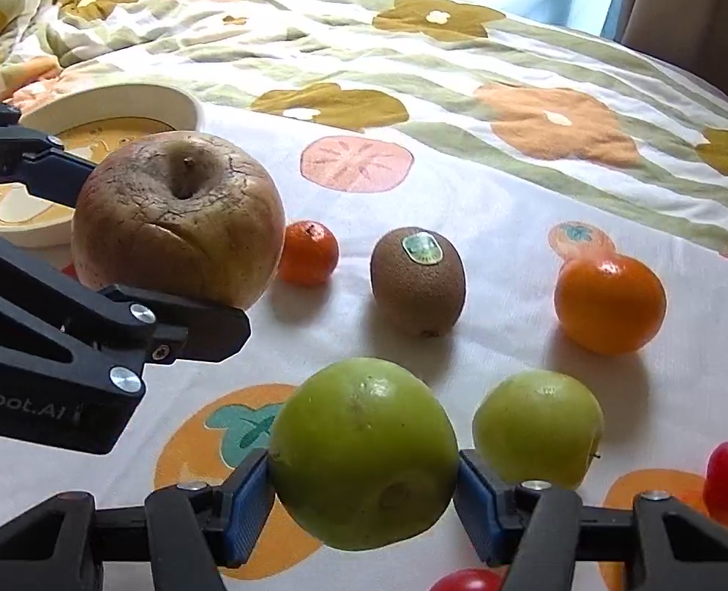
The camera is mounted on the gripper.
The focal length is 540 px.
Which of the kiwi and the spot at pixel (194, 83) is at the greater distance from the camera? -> The spot at pixel (194, 83)
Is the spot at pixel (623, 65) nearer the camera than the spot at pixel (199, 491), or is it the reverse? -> The spot at pixel (199, 491)
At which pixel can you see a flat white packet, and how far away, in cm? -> Not in the image
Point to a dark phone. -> Dark phone not found
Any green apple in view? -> Yes
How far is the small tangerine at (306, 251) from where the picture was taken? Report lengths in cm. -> Roughly 29.2 cm
